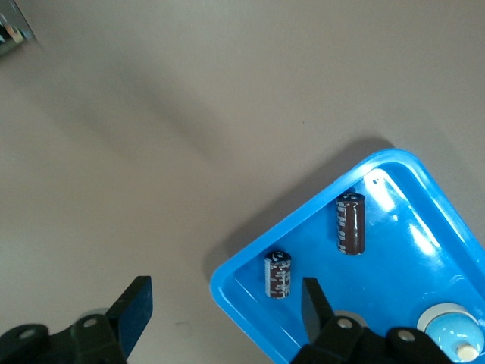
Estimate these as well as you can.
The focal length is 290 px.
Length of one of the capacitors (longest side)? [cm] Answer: 6.5
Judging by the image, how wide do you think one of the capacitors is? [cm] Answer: 2.8
